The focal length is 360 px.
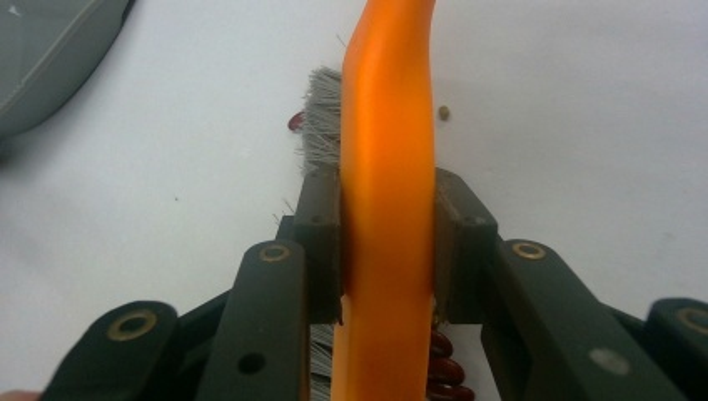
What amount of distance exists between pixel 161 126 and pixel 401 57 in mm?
166

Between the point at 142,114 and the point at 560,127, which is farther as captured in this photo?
the point at 142,114

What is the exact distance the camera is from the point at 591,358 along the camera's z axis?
46 mm

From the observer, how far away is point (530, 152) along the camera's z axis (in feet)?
0.411

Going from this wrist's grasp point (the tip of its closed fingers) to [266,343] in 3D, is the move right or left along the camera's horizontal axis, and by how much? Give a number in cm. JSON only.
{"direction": "left", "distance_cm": 2.1}

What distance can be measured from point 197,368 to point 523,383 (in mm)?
56

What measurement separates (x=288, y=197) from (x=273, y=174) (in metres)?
0.014

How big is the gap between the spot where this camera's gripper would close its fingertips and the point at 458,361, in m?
0.053

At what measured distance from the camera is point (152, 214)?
0.185 meters

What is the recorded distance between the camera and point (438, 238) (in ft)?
0.273

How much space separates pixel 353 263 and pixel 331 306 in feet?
0.041

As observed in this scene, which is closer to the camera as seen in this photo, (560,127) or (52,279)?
(560,127)

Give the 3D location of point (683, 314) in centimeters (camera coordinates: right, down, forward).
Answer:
(5.2, 1.8, 5.6)

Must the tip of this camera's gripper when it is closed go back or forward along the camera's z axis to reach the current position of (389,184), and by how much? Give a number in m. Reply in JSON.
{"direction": "back", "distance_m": 0.034}

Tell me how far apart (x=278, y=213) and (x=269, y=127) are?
0.136 feet

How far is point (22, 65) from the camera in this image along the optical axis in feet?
0.847

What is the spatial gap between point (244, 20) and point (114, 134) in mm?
101

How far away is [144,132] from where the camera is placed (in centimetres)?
20.1

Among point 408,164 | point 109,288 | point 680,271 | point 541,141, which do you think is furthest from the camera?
point 109,288

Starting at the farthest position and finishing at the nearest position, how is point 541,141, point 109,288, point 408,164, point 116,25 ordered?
point 116,25, point 109,288, point 541,141, point 408,164

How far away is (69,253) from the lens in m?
0.202

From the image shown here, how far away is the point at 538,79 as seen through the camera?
130mm

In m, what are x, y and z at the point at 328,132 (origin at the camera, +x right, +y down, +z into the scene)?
(-0.010, -0.026, 0.139)

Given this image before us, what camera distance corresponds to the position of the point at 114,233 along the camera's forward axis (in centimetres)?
19.2

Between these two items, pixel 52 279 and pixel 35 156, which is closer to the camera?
pixel 52 279

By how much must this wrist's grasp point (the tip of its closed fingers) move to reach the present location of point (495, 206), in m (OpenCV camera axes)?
(0.040, -0.004, 0.013)

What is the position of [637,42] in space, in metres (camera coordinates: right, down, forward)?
(0.095, -0.053, 0.121)
